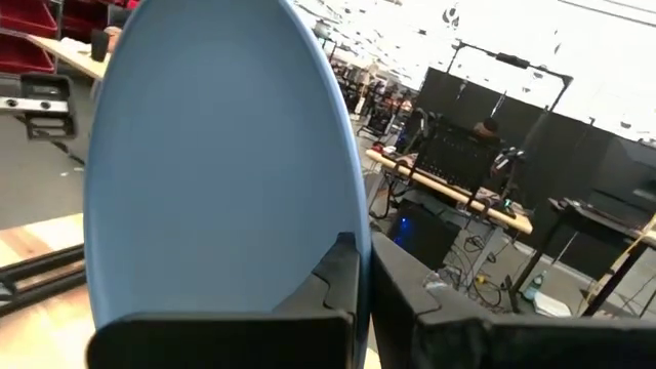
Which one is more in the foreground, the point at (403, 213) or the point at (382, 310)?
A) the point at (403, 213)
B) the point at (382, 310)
B)
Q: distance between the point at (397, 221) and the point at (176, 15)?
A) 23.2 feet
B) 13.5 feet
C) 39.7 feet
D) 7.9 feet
D)
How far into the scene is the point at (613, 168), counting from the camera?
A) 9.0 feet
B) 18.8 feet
A)
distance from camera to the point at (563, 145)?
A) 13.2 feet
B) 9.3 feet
B)
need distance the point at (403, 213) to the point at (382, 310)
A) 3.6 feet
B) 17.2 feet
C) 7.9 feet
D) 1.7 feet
C)
